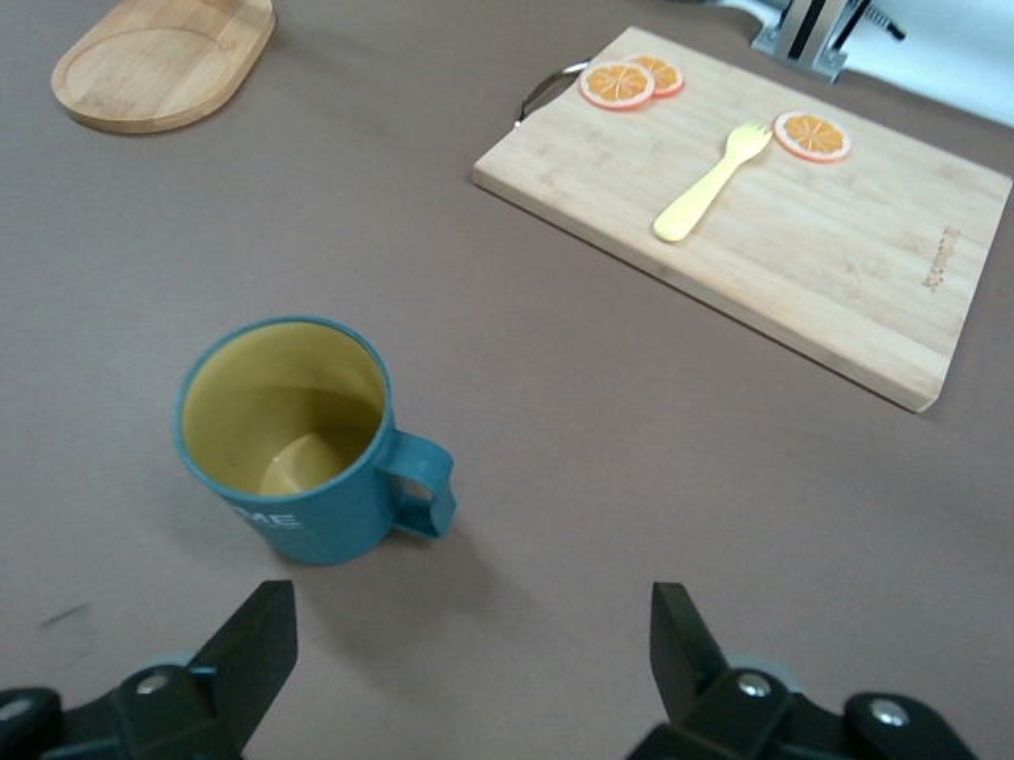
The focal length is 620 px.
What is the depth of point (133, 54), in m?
0.491
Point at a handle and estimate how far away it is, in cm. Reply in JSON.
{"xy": [685, 212], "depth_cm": 40.9}
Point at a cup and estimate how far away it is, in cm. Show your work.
Pixel: (282, 426)
Edges: (228, 334), (377, 543)
Size in pixels = sqrt((377 - 228)^2 + (543 - 334)^2) = 257 px
True size: about 11.7 cm
Distance from the camera = focal length * true size / size in pixels = 620 * 11.7 / 257 = 28.2 cm
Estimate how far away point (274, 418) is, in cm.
29.8
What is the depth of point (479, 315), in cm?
38.3
